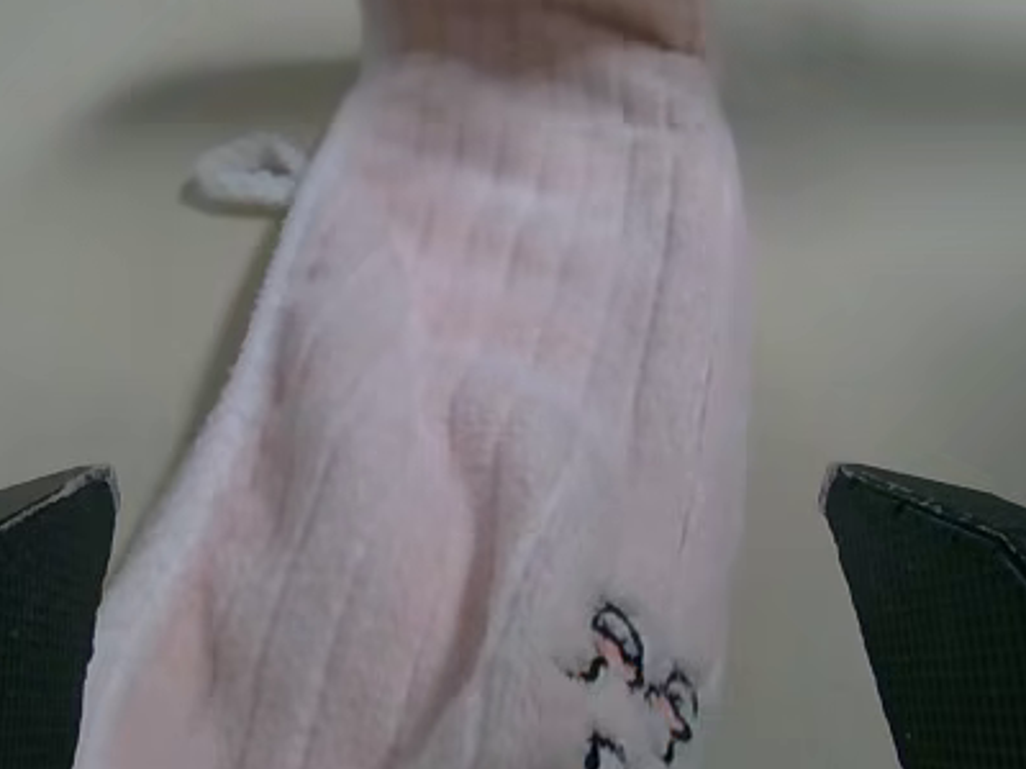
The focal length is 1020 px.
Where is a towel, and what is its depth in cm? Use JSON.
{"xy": [403, 685], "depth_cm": 14.1}
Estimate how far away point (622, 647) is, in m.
0.14
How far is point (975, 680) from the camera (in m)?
0.08
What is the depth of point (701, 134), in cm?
27.2
